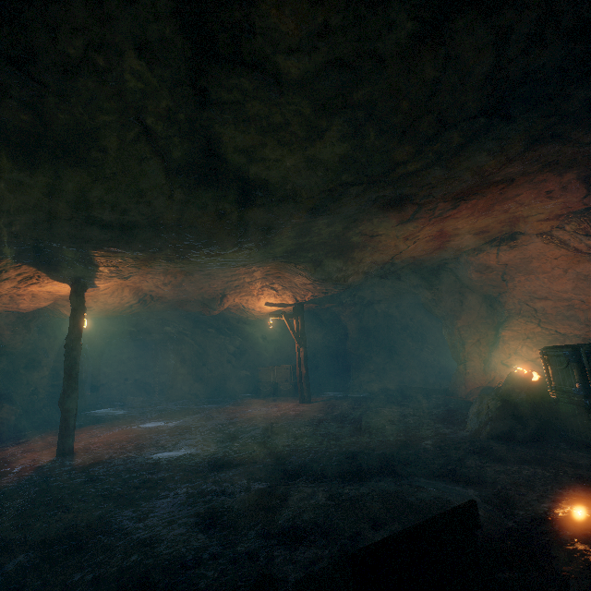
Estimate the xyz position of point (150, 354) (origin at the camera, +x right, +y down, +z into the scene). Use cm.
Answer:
(-1343, 541, 2728)

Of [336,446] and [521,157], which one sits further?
[336,446]

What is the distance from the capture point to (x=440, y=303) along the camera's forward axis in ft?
39.7

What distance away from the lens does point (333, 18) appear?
2.58 meters

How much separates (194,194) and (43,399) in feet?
49.6

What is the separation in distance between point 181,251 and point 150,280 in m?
5.25

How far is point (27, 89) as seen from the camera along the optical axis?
2951 mm

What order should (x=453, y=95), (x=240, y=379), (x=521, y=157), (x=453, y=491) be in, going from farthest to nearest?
(x=240, y=379) > (x=521, y=157) > (x=453, y=491) > (x=453, y=95)

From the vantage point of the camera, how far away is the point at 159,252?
22.4 feet

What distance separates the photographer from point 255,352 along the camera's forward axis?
21875mm

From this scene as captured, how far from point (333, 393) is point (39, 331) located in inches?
589

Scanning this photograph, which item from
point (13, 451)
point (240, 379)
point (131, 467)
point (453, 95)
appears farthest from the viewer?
point (240, 379)

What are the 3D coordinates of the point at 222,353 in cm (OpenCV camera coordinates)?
(-525, 413, 2114)

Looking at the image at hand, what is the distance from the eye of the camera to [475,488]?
430 centimetres

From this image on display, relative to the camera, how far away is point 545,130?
13.8ft

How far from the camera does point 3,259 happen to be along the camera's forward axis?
23.0 ft

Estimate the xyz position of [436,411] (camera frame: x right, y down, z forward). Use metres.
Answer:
(4.41, 3.63, 9.25)

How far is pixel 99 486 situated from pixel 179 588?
3.57 metres

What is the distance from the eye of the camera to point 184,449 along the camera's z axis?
7406 mm

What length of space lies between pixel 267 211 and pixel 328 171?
146 centimetres

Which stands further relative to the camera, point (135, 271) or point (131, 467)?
point (135, 271)

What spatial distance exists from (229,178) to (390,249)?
17.7ft

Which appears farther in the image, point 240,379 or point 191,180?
point 240,379
